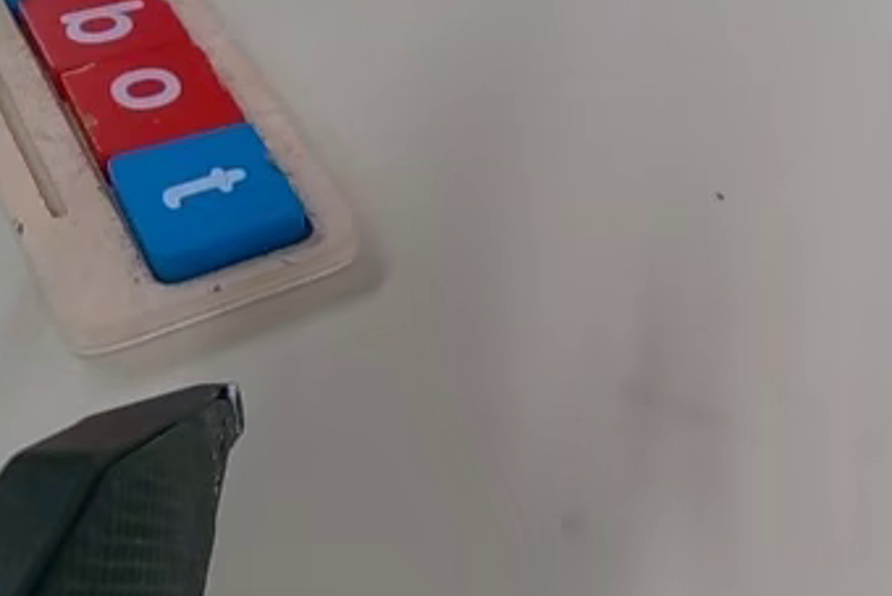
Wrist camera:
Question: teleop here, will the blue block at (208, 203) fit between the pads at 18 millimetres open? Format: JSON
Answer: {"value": false}

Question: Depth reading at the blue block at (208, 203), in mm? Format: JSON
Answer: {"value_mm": 197}

